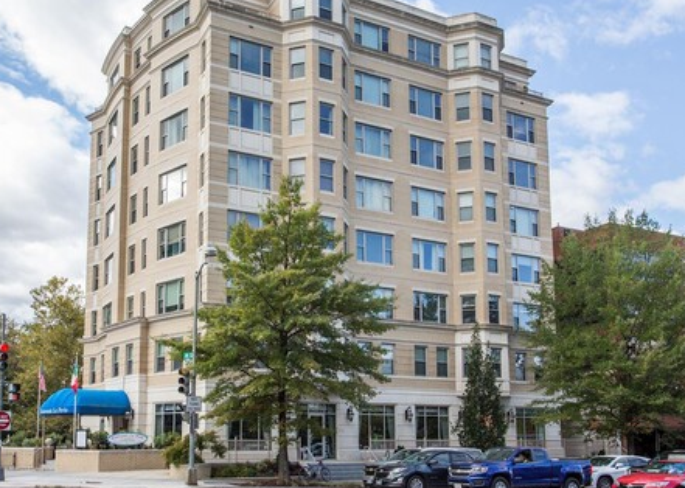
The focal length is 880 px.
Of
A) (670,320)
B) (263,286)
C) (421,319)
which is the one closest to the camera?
(263,286)

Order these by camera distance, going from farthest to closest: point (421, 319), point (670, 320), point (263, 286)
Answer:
point (421, 319) > point (670, 320) > point (263, 286)

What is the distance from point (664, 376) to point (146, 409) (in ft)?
82.0

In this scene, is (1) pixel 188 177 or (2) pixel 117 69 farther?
(2) pixel 117 69

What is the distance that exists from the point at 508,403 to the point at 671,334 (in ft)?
43.3

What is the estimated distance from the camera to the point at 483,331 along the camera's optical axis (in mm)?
50961

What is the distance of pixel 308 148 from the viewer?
4514 centimetres

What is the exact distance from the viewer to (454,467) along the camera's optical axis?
27.4m

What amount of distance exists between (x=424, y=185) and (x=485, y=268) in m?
6.02

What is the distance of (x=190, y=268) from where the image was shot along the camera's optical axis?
43435 millimetres

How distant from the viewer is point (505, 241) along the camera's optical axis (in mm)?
53680

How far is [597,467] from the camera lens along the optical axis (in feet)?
104

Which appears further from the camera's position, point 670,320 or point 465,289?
point 465,289

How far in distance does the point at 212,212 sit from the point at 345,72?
12178 mm

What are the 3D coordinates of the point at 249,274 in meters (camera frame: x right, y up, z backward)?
(-3.40, -1.10, -31.85)

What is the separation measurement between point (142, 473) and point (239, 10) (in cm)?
2324

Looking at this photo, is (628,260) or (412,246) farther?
(412,246)

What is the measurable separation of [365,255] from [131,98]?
1717 cm

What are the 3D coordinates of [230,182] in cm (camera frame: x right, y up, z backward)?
(-555, 305, -4329)

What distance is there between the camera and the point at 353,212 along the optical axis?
48.3 m

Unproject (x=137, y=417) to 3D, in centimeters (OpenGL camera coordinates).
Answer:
(-1056, -892, -4469)

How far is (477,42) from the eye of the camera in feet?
178

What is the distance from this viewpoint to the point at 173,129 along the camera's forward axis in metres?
46.6
